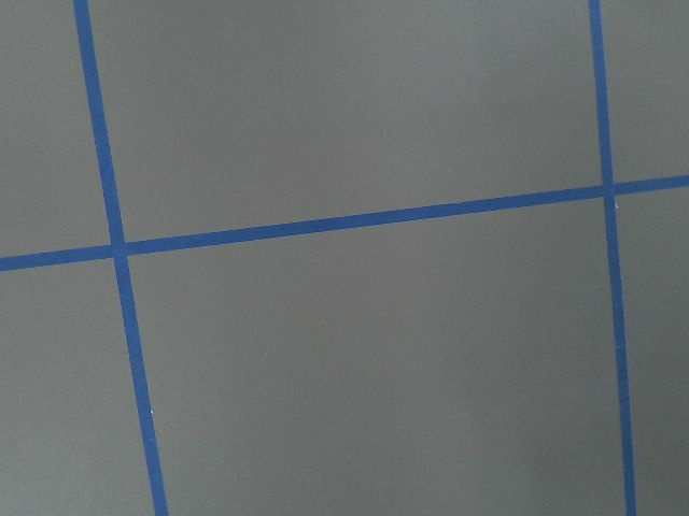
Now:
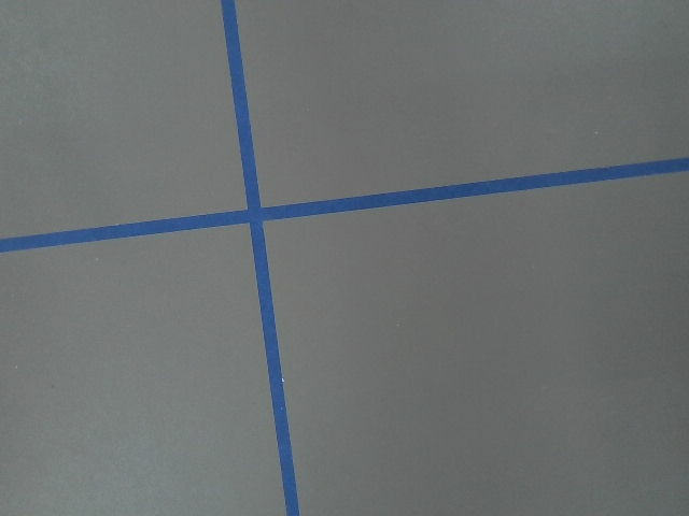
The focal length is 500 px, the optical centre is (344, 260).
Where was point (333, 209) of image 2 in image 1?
[199, 243]
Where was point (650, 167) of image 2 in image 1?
[498, 202]
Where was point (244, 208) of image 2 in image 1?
[108, 242]
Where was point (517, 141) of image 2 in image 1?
[376, 178]
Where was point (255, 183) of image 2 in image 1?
[119, 218]
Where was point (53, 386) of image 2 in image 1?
out of view
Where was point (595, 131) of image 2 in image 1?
[448, 169]
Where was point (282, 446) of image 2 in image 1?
[153, 476]
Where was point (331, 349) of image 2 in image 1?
[200, 380]
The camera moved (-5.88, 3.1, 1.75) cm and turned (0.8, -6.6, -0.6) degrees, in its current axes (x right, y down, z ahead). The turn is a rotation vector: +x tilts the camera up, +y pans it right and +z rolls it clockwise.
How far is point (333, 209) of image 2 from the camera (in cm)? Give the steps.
In image 1: (199, 243)
Lens distortion: small
Without the rotation = (199, 243) rotated by (-0.8, 6.6, 0.6) degrees = (260, 249)
Parallax in x = 260 − 333 = -73 px
Pixels from centre = 260 − 344 = -84 px
Depth = (focal length × move right − pixels from centre × move ahead) ÷ parallax = (500 × (-5.88) − (-84) × 1.75) ÷ (-73) = (-2940 − (-147)) ÷ (-73) = -2793 ÷ (-73) = 38.3 cm
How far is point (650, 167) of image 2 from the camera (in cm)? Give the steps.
In image 1: (498, 202)
Lens distortion: small
Without the rotation = (498, 202) rotated by (-0.8, 6.6, 0.6) degrees = (564, 209)
Parallax in x = 564 − 650 = -86 px
Pixels from centre = 564 − 344 = 220 px
Depth = (focal length × move right − pixels from centre × move ahead) ÷ parallax = (500 × (-5.88) − 220 × 1.75) ÷ (-86) = (-2940 − 385) ÷ (-86) = -3325 ÷ (-86) = 38.7 cm
